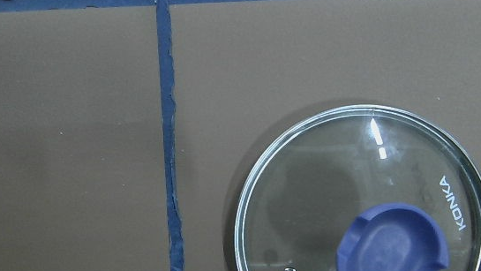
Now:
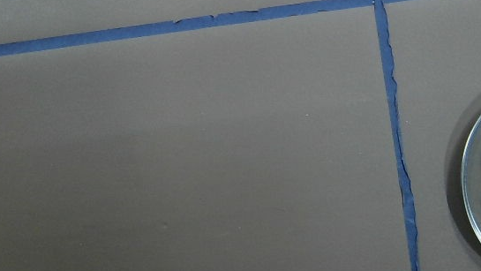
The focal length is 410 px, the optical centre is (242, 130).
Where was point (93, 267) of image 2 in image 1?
out of view
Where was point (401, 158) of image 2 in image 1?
[172, 194]
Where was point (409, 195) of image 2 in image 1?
[179, 239]
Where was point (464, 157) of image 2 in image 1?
[242, 199]
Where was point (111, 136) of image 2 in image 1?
out of view
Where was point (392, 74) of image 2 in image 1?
[170, 92]
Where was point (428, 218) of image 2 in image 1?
[198, 268]
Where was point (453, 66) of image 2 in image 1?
[245, 88]
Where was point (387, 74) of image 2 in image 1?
[165, 91]
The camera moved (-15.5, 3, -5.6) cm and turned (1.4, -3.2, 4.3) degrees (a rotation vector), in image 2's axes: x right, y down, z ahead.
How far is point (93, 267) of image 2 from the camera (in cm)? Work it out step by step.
Same point in image 1: out of view, so can't triangulate
Depth by eye ≈ 33.0 cm
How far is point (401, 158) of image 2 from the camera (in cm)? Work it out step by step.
Same point in image 1: (172, 194)
Lens distortion: small
With the camera's turn undone = (172, 194) rotated by (-1.4, 3.2, -4.3) degrees = (200, 208)
Parallax in x = 200 − 401 = -201 px
Pixels from centre = 200 − 242 = -42 px
Depth = (focal length × move right − pixels from centre × move ahead) / parallax = (410 × (-15.5) − (-42) × (-5.6)) / (-201) = (-6355 − 235.2) / (-201) = -6590.2 / (-201) = 32.8 cm
